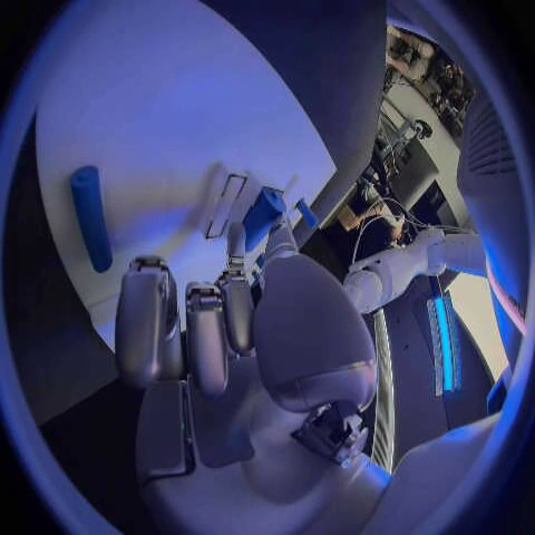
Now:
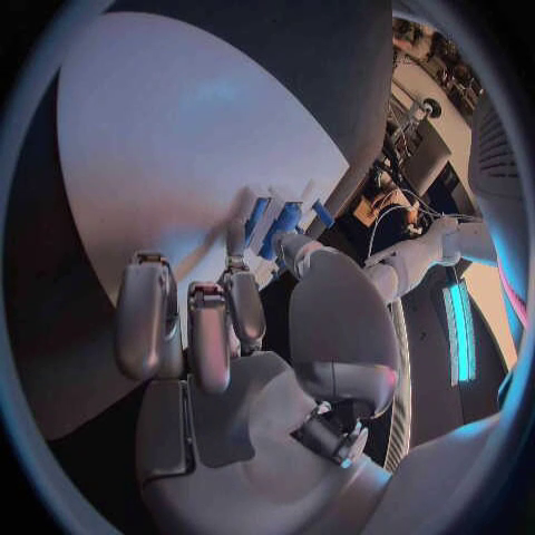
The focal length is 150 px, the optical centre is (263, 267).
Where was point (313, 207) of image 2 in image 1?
[298, 205]
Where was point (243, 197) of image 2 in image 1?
[215, 175]
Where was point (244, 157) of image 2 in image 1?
[217, 127]
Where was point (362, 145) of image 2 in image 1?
[351, 150]
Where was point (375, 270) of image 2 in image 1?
[358, 276]
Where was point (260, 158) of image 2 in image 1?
[236, 132]
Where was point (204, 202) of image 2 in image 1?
[170, 171]
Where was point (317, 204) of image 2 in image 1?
[301, 202]
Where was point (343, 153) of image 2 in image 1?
[332, 155]
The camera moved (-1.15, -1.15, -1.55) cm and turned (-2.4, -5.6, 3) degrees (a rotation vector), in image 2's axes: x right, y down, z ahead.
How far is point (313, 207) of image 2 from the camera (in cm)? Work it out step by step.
In image 1: (298, 205)
Lens distortion: too large to triangulate
Depth ≈ 24.3 cm
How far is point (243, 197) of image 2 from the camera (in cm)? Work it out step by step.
In image 1: (215, 175)
Lens distortion: too large to triangulate
Depth ≈ 11.6 cm
